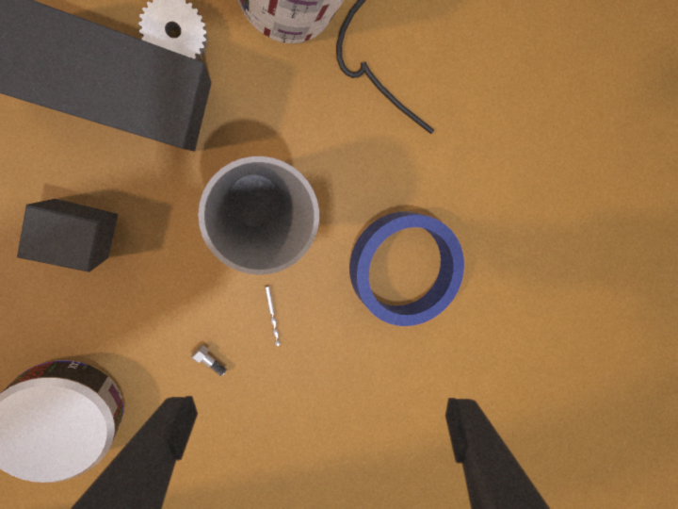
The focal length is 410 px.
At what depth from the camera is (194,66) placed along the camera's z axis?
0.777ft

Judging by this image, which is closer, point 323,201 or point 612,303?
point 323,201

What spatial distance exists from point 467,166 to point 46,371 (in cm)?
36.8

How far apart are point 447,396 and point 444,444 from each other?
0.055 m

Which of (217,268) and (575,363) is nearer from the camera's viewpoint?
(217,268)

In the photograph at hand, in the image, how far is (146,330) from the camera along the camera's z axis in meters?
0.328

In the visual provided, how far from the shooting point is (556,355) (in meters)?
0.431

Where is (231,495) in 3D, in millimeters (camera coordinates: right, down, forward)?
(-99, 221, 378)

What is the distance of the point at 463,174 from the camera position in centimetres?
36.2

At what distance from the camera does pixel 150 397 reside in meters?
0.341

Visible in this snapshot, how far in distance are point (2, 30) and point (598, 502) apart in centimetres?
69.9

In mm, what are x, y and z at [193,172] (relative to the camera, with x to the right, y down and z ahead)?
(-110, -62, 311)

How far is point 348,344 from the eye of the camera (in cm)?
37.2

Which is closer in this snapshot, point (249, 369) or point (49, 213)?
point (49, 213)

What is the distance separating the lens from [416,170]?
35.1 centimetres

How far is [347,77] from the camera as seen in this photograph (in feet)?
1.055

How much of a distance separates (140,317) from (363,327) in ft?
0.608
